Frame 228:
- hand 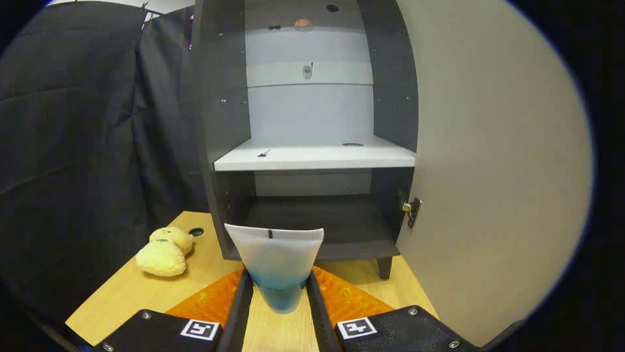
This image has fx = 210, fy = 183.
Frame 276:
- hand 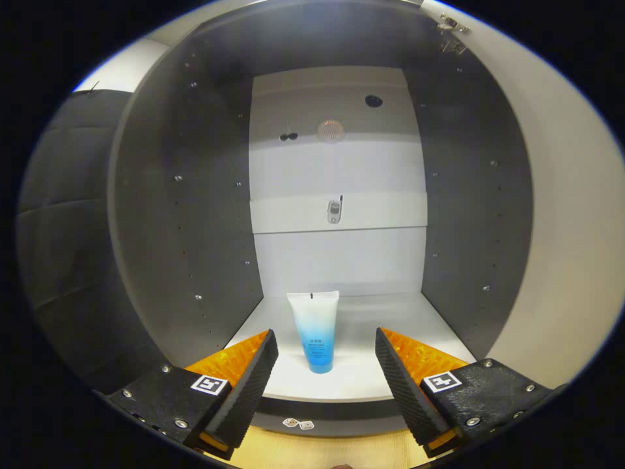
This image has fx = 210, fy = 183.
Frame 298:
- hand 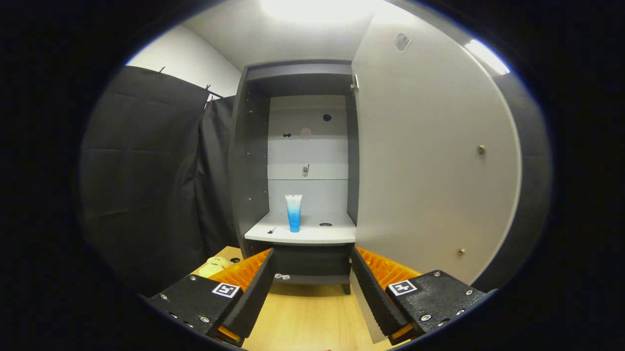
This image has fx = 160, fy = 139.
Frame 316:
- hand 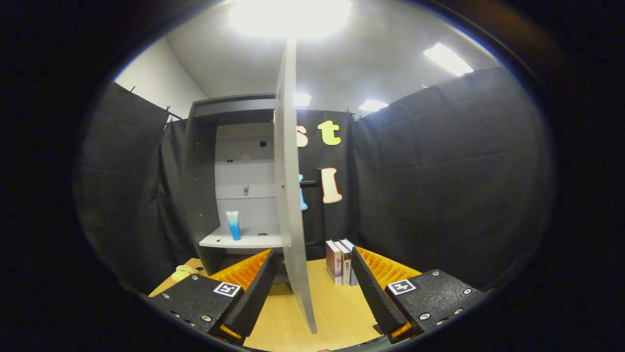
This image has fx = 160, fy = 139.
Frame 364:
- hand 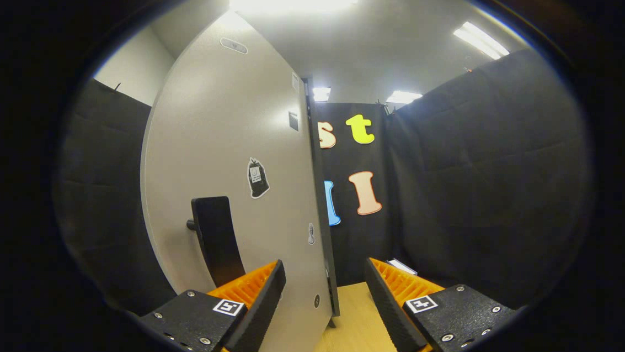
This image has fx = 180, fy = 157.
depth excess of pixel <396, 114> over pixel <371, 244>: 10 inches
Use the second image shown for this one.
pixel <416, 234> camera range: 15 inches
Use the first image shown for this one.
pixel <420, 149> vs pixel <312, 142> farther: Pixel <312, 142>
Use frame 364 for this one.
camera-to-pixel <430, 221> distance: 35 inches
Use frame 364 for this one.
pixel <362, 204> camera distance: 46 inches
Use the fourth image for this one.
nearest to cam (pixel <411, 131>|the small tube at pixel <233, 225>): The small tube at pixel <233, 225>
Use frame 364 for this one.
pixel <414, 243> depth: 37 inches
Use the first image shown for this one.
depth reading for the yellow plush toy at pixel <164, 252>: 14 inches
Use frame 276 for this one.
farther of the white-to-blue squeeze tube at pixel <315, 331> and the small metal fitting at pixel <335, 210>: The small metal fitting
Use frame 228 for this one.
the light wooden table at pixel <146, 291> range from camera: 12 inches
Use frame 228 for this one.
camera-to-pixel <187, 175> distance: 32 inches
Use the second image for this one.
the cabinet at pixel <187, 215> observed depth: 9 inches
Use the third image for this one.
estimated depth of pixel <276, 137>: 27 inches
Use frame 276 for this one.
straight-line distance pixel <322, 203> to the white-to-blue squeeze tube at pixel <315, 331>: 10 inches
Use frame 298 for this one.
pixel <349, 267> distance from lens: 18 inches
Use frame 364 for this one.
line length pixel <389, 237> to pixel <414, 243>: 7 inches
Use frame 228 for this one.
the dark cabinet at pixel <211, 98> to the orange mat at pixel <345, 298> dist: 13 inches
